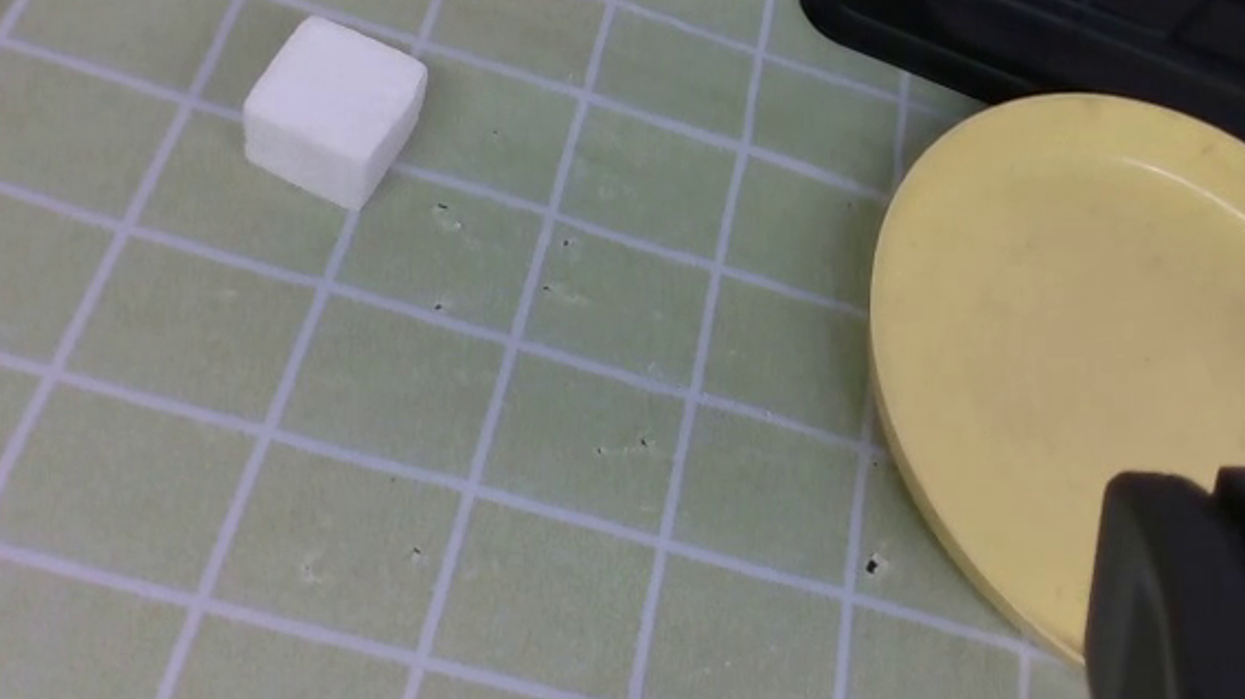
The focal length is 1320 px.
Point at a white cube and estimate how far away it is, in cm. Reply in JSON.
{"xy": [332, 112], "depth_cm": 33.3}
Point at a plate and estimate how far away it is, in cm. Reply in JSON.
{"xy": [1112, 292], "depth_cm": 40.4}
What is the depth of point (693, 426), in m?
0.343
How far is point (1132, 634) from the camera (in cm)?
10.1
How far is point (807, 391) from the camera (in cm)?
35.8
